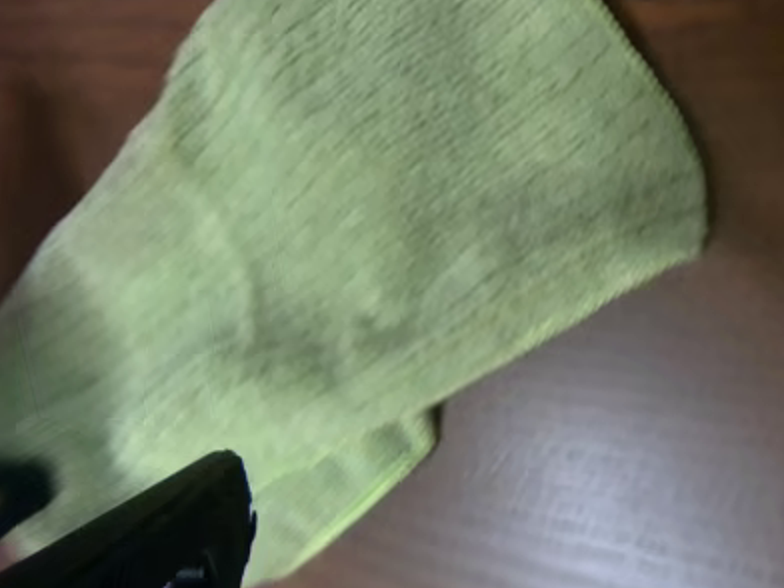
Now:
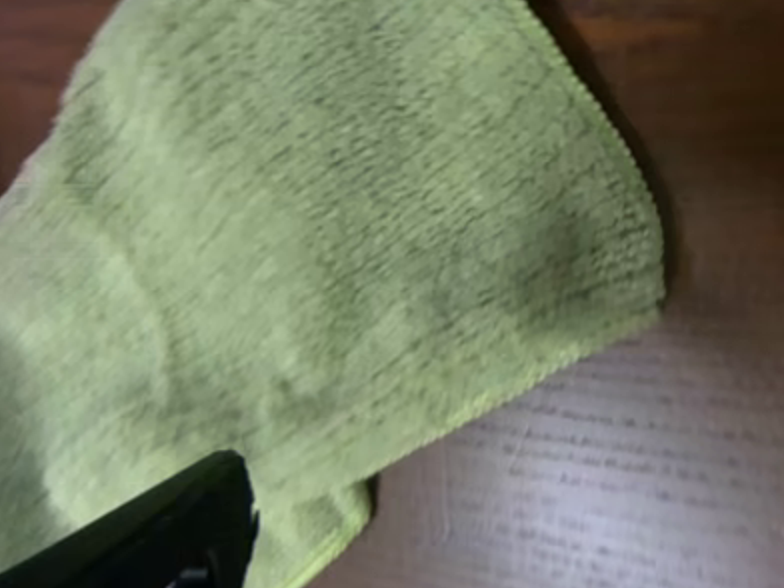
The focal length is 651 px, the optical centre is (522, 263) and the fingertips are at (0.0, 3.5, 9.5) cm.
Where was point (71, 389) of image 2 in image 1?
[166, 335]
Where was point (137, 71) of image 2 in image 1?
[240, 47]
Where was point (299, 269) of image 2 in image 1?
[383, 217]
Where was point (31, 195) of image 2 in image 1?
[140, 161]
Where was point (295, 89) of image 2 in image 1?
[384, 61]
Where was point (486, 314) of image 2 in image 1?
[551, 250]
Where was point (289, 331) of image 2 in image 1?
[372, 273]
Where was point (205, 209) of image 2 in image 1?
[296, 168]
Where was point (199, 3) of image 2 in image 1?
out of view
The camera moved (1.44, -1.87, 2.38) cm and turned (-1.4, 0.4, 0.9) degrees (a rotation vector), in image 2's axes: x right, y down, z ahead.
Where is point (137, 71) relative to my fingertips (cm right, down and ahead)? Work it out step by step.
In image 1: (240, 47)
Lens distortion: small
Without the rotation = (240, 47) rotated by (1.4, -0.4, -0.9) degrees = (229, 33)
Disparity in x = 229 − 137 = 92 px
Pixels from centre = 229 − 522 = -293 px
Depth = (focal length × move right − pixels from centre × move ahead) / disparity = (651 × 1.44 − (-293) × 2.38) / 92 = (937.44 − (-697.34)) / 92 = 1634.78 / 92 = 17.8 cm
Right of the camera ≈ -10.7 cm
Down from the camera ≈ -5.3 cm
Offset = (right, down, depth) − fingertips = (-10.7, -5.3, 17.8) − (0.0, 3.5, 9.5) = (-10.7, -8.8, 8.3) cm
Between the fingers? no
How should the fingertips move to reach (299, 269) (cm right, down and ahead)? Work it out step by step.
In image 1: (383, 217)
Lens distortion: small
Without the rotation = (383, 217) rotated by (1.4, -0.4, -0.9) degrees = (377, 203)
Disparity in x = 377 − 299 = 78 px
Pixels from centre = 377 − 522 = -145 px
Depth = (focal length × move right − pixels from centre × move ahead) / disparity = (651 × 1.44 − (-145) × 2.38) / 78 = (937.44 − (-345.1)) / 78 = 1282.54 / 78 = 16.4 cm
Right of the camera = (x − centre x) × depth / focal length = (299 − 522) × 16.4 / 651 = -5.6 cm
Down from the camera = (y − centre y) × depth / focal length = (269 − 263) × 16.4 / 651 = 0.2 cm
Offset = (right, down, depth) − fingertips = (-5.6, 0.2, 16.4) − (0.0, 3.5, 9.5) = (-5.6, -3.3, 6.9) cm
Between the fingers? no
